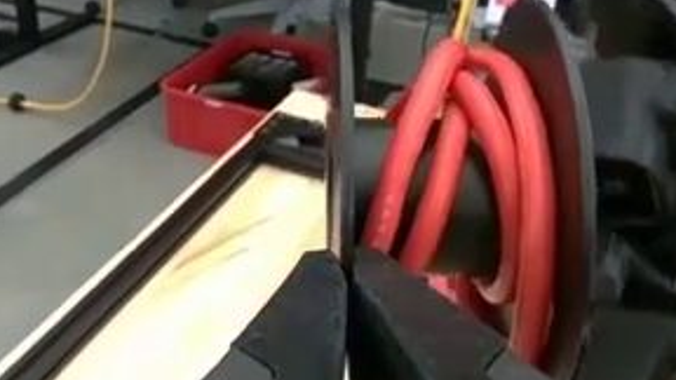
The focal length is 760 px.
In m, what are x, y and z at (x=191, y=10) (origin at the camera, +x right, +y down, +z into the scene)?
(-0.712, -0.867, 3.581)

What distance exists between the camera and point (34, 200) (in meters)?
2.145

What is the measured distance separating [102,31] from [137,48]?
253mm

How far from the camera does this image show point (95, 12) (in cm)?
345.4

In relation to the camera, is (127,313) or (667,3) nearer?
(667,3)

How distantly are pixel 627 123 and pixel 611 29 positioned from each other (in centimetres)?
6.9

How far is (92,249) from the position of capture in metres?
1.980

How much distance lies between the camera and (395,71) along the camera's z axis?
3.002 meters

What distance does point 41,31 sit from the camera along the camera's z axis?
10.424ft

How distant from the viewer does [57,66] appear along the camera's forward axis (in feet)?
9.703

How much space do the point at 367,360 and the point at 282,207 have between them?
2.179ft

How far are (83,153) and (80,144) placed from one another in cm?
7.4

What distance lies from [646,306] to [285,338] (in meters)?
0.201

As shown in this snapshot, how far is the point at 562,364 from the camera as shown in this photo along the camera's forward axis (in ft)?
0.408

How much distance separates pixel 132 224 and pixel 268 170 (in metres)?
1.385

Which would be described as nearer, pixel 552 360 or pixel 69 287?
pixel 552 360

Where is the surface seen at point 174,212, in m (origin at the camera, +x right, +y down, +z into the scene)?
(-0.152, 0.020, 0.694)

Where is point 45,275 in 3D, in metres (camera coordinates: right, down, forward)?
(-0.741, 0.217, 1.865)

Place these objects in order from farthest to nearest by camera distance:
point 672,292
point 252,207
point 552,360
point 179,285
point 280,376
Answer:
point 252,207 → point 179,285 → point 672,292 → point 552,360 → point 280,376

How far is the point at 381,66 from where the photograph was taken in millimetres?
3033

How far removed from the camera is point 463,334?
0.078 metres

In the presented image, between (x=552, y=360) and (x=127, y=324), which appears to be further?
(x=127, y=324)

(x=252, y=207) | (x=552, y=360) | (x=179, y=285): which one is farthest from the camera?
(x=252, y=207)
